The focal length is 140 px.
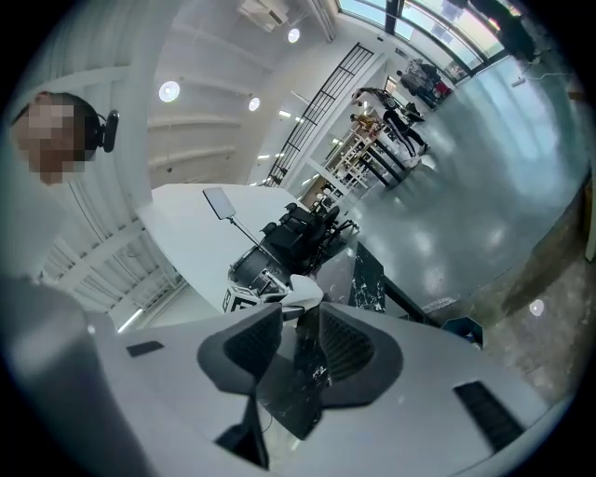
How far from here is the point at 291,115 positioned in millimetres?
6259

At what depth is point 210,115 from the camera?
171.47 inches

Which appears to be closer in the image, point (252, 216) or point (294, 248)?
point (294, 248)

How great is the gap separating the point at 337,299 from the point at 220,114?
26.178 ft

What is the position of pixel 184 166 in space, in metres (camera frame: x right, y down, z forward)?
(-5.389, -3.228, 5.140)

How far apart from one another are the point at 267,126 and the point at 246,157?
2282 mm

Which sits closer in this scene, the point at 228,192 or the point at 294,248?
the point at 294,248

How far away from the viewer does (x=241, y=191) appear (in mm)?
3800

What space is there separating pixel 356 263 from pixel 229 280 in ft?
6.309

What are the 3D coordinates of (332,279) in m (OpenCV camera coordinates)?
(0.112, 0.148, 0.454)

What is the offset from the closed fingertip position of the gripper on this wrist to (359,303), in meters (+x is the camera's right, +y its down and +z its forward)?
(0.158, 0.118, 0.209)

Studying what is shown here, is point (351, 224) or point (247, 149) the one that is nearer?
point (351, 224)

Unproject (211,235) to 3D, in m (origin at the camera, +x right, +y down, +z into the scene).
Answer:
(-1.521, 0.006, 2.213)

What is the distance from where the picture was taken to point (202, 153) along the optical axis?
5426 millimetres

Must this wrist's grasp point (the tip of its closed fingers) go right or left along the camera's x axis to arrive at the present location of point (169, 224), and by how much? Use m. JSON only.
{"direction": "left", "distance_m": 2.129}

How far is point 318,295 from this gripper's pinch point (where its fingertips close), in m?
0.307

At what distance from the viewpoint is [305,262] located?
2.528 m

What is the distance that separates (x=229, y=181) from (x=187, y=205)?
23.153ft

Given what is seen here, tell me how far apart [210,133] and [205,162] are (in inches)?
60.06

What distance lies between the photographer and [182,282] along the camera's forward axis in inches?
147.53

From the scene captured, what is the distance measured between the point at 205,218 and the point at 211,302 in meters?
1.660

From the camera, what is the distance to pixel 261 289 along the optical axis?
78.0 centimetres

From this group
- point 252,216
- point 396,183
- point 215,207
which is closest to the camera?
point 215,207

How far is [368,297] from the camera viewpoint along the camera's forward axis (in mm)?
346

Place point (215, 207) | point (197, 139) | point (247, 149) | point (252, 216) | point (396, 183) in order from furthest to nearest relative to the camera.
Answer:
point (247, 149), point (197, 139), point (252, 216), point (396, 183), point (215, 207)

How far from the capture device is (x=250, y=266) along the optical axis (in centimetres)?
199.5

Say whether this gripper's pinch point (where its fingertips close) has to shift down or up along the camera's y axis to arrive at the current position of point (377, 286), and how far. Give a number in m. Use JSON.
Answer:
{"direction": "down", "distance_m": 0.113}
